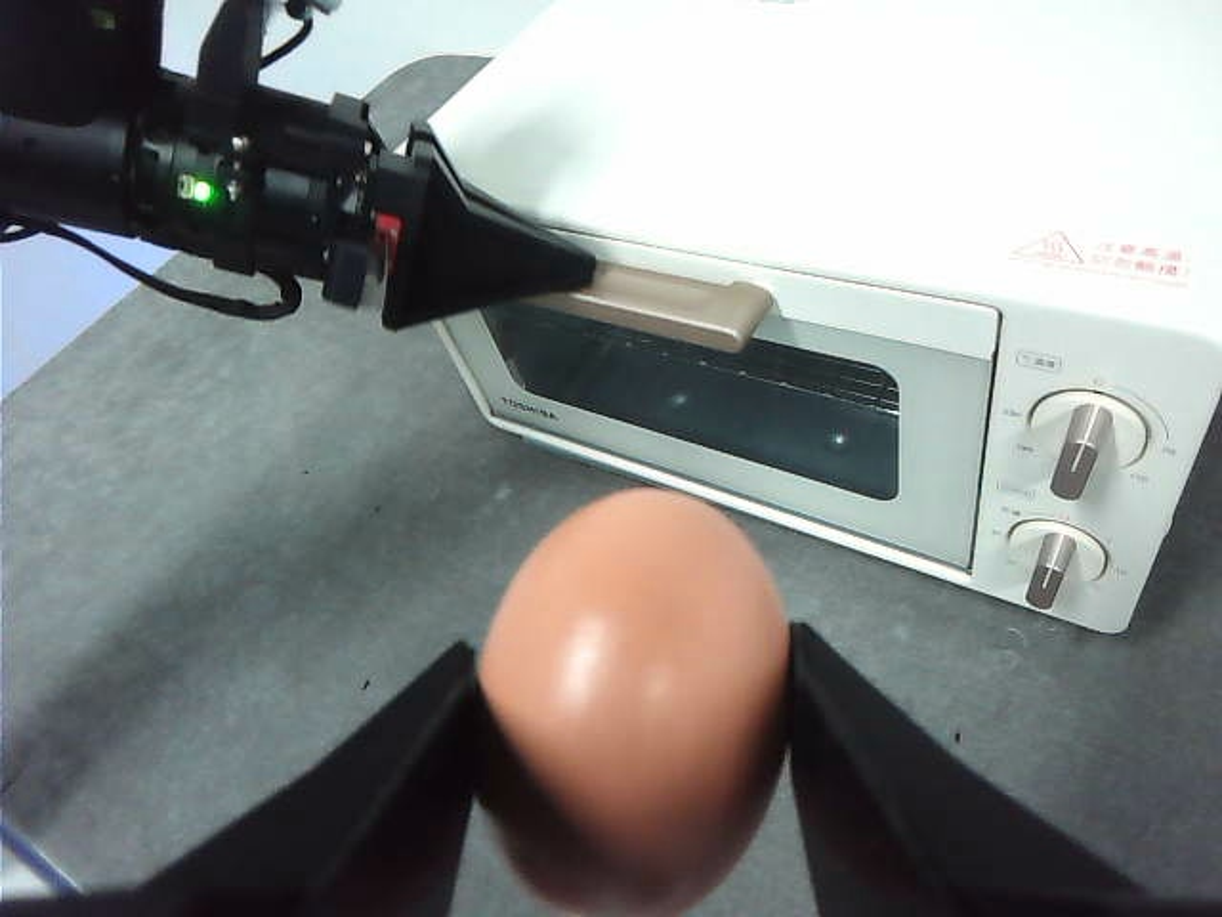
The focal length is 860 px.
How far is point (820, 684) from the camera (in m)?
0.102
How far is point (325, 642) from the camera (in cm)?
49.7
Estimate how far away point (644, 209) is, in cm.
34.4
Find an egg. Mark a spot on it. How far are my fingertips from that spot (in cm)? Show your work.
Where the fingertips would meet: at (633, 662), depth: about 12.3 cm
Egg: at (634, 660), depth: about 10.0 cm
Ahead = object depth - fingertip depth = 10.0 - 12.3 = -2.3 cm
Right of the fingertips: about 0.0 cm
Down from the fingertips: about -0.6 cm
Distance = sqrt(ahead^2 + right^2 + down^2) = sqrt((-2.3)^2 + 0.0^2 + (-0.6)^2) = 2.4 cm
